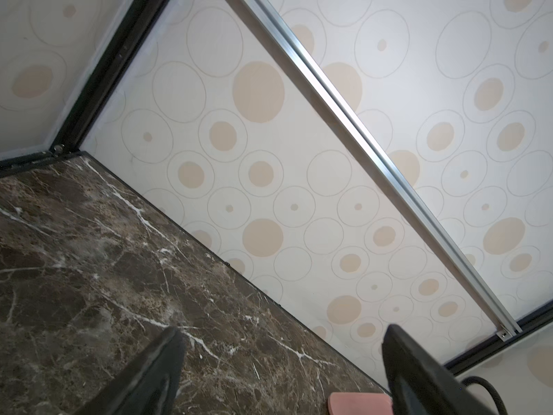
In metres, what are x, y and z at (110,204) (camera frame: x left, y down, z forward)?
(0.304, -0.006, 0.432)

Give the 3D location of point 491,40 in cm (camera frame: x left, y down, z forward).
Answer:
(-41.0, -29.8, 43.2)

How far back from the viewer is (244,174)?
1.758 ft

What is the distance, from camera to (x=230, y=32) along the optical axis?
433 millimetres

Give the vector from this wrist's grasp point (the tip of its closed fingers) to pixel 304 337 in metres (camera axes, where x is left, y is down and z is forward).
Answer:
(-0.073, 0.272, 0.522)

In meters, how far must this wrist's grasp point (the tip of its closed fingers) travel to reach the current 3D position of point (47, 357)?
0.295

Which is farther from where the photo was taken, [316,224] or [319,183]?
[316,224]

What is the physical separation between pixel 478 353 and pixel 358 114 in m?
0.820

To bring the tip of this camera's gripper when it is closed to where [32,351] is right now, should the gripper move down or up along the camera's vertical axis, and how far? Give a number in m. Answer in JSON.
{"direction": "down", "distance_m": 0.085}

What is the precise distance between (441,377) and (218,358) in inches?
15.63

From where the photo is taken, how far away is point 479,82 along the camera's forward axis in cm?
45.9

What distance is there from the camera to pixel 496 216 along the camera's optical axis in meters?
0.573

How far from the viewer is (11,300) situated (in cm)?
25.2

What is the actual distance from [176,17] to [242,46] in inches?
4.85

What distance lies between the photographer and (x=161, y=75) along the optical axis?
45.8 centimetres

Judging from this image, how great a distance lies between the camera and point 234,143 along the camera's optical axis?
510 mm

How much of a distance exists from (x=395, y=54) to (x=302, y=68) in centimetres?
18.8

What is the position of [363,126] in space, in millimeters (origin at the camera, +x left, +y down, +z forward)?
(-176, -152, 464)

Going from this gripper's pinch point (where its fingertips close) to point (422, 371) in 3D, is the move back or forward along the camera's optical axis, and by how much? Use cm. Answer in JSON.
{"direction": "back", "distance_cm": 2.7}

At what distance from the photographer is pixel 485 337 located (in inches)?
28.83

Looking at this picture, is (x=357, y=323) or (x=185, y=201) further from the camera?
(x=357, y=323)

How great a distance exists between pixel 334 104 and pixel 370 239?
1.111ft

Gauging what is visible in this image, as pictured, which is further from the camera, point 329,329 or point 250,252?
point 329,329

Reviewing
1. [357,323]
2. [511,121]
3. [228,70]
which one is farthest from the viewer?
[357,323]

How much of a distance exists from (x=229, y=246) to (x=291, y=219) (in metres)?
0.172

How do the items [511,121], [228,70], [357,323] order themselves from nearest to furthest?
[228,70], [511,121], [357,323]

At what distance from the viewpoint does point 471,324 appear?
2.338ft
